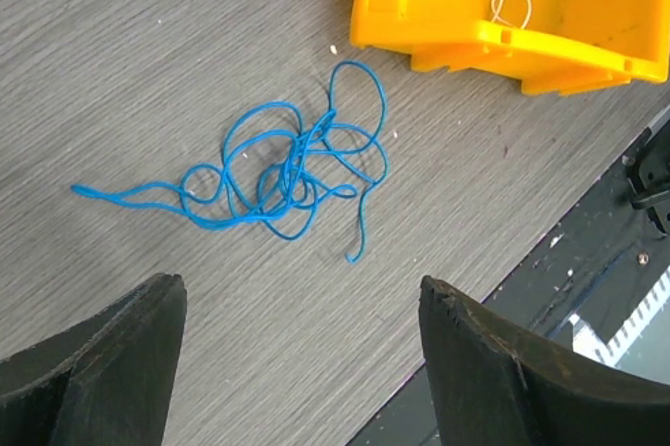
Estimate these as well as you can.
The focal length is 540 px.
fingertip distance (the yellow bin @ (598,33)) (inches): 11.6
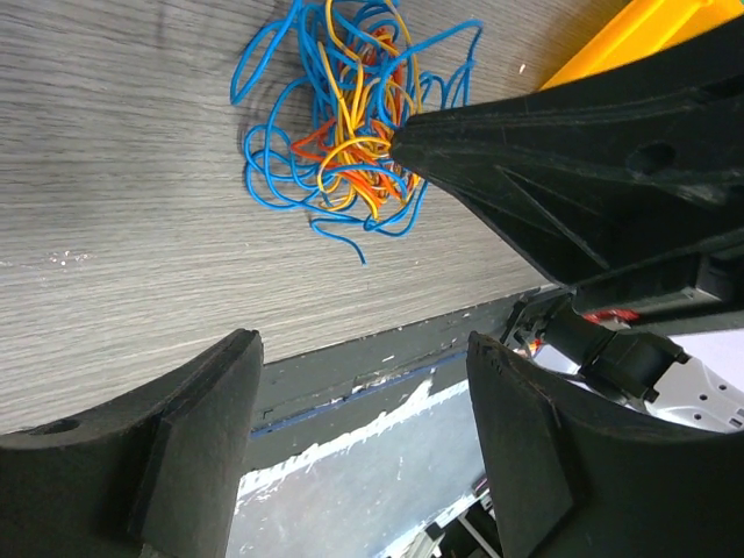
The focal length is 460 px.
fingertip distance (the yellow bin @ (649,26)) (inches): 10.1
